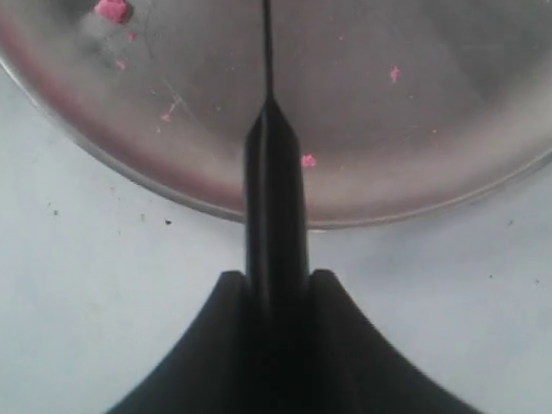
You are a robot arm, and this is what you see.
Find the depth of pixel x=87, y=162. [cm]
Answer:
19.0 cm.
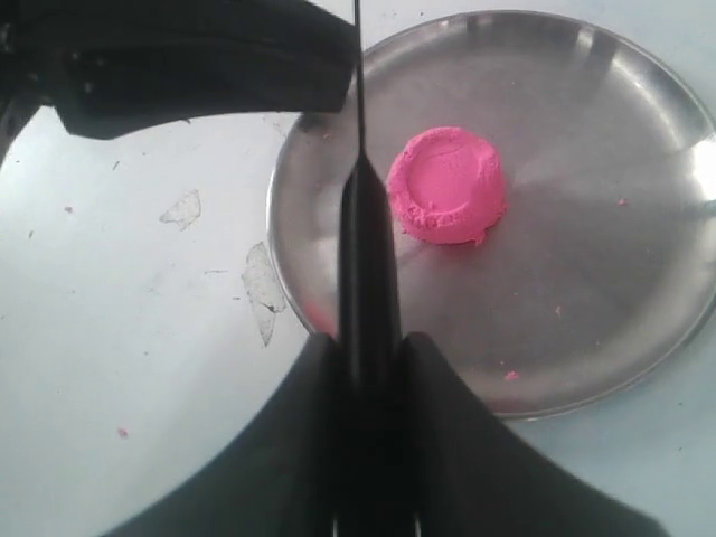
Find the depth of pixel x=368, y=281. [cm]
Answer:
11.6 cm.
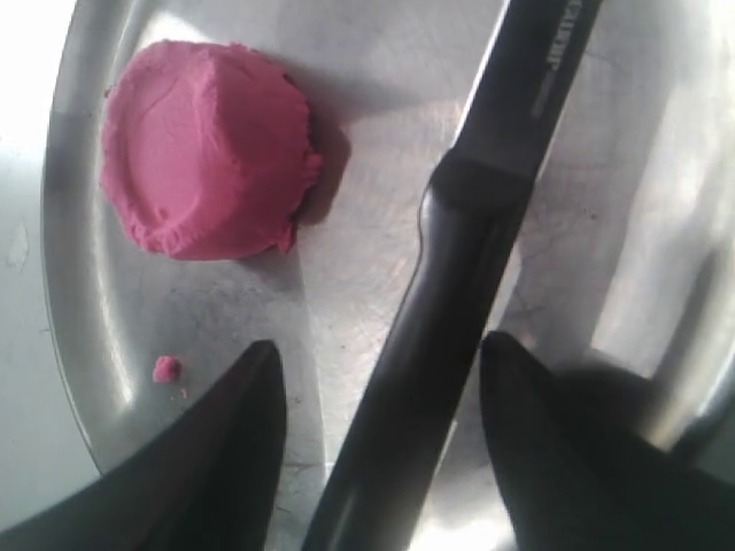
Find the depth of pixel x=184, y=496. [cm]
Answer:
7.1 cm.
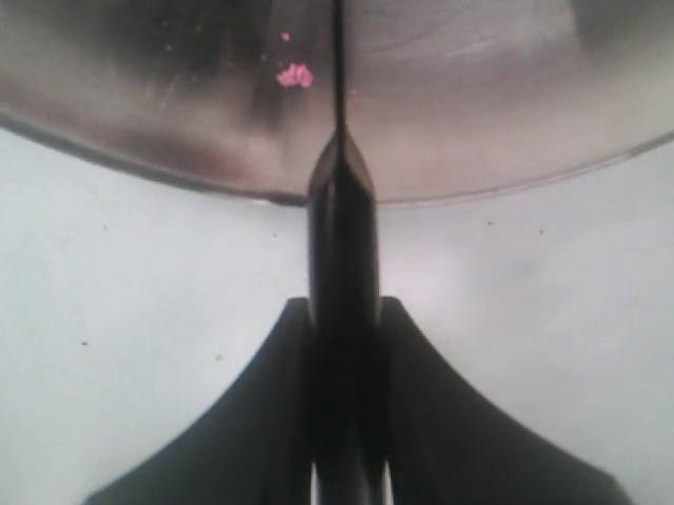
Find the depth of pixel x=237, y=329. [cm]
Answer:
15.8 cm.
